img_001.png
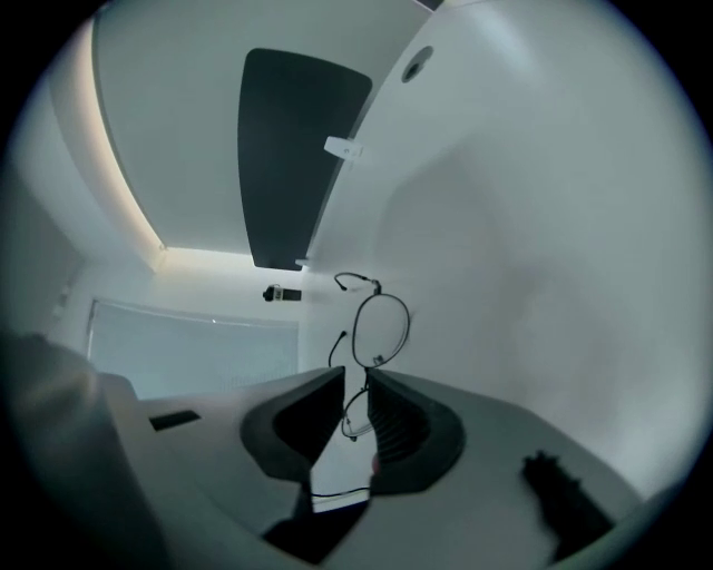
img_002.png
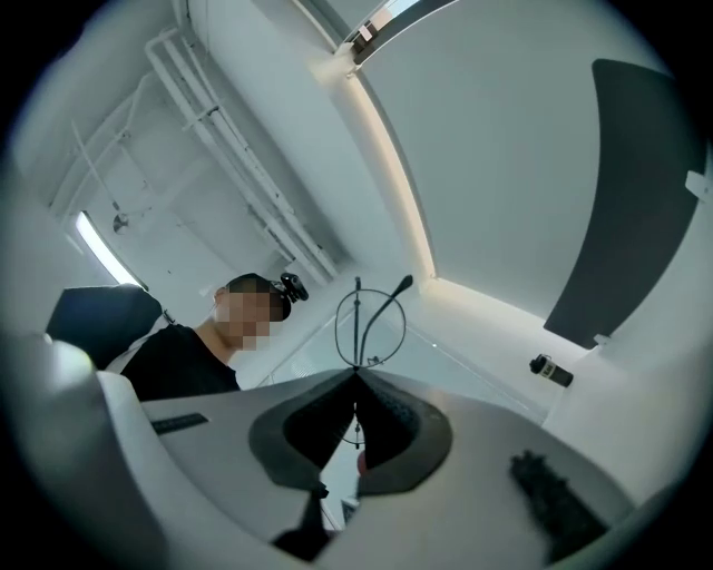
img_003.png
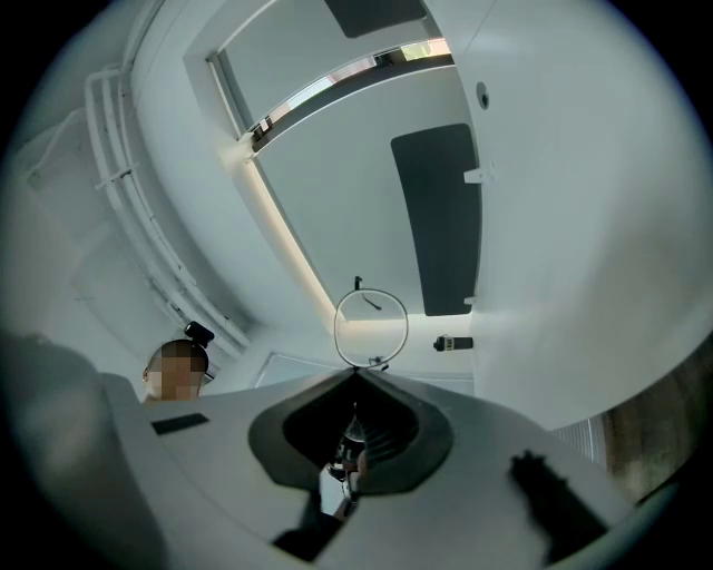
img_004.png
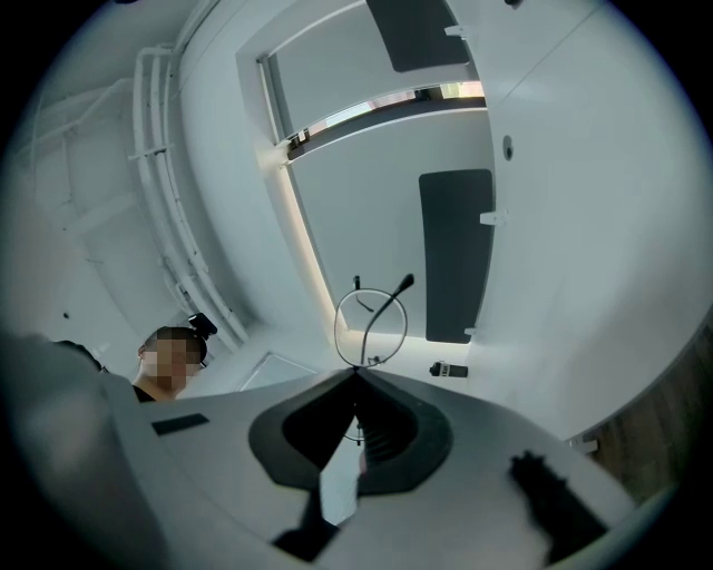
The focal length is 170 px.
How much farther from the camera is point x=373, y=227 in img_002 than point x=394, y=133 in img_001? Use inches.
34.8
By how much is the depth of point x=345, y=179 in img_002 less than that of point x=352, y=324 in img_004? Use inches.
21.2
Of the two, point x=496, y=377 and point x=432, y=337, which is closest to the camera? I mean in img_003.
point x=496, y=377
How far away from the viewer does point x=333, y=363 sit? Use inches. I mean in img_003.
45.8
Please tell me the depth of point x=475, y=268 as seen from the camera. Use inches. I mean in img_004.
22.4
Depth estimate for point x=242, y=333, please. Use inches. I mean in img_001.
34.1
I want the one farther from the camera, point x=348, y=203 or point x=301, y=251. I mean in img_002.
point x=301, y=251
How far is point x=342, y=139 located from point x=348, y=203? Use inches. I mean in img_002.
17.9
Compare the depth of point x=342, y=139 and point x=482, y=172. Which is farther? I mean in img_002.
point x=342, y=139
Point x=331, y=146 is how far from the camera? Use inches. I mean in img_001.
12.2
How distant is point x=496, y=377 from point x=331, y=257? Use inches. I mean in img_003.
39.2
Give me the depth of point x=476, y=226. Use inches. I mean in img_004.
19.2
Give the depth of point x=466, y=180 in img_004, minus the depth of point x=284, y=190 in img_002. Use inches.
-39.0
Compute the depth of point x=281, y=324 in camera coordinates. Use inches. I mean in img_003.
62.7
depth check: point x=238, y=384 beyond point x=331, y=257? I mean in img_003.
yes
